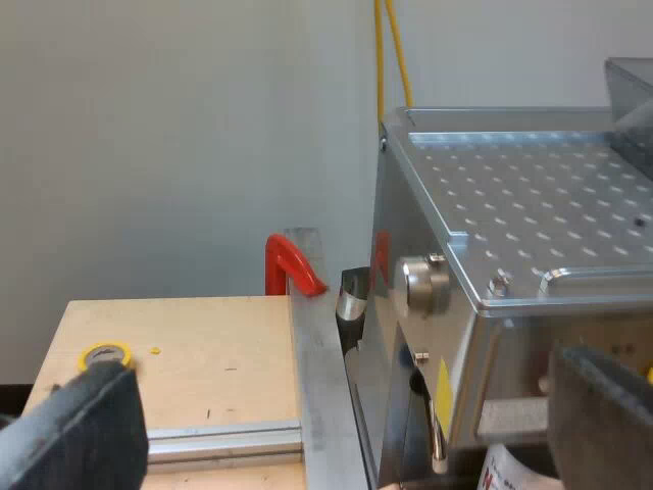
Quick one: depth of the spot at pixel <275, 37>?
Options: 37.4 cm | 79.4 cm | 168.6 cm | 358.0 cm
79.4 cm

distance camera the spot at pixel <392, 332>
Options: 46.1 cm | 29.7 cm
46.1 cm

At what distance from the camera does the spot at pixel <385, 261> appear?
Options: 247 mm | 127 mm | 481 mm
481 mm

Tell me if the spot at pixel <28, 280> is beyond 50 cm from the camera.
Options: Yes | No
Yes

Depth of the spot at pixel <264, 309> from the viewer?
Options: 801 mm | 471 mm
801 mm

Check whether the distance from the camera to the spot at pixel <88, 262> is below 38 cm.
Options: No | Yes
No

